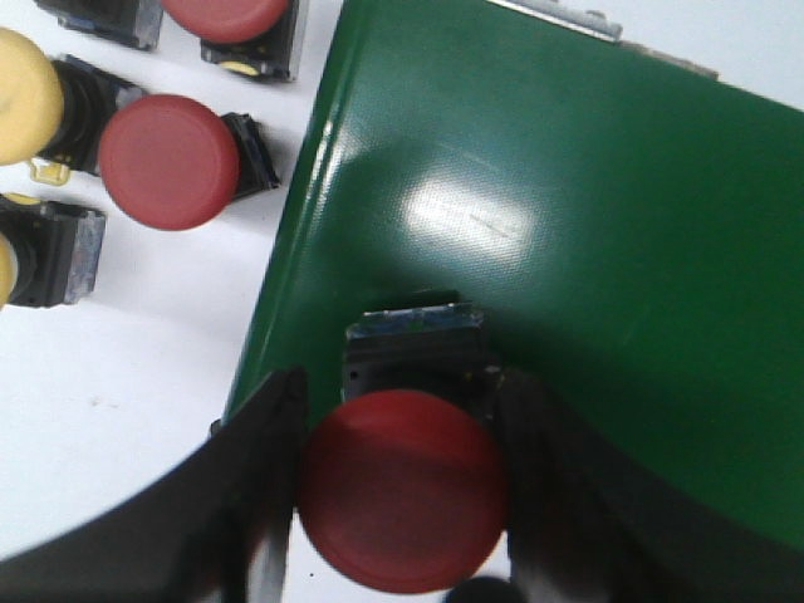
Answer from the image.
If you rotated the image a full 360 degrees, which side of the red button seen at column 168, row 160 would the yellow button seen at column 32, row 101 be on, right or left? left
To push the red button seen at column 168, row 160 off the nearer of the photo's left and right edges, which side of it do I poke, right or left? right
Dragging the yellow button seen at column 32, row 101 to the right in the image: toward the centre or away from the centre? toward the centre
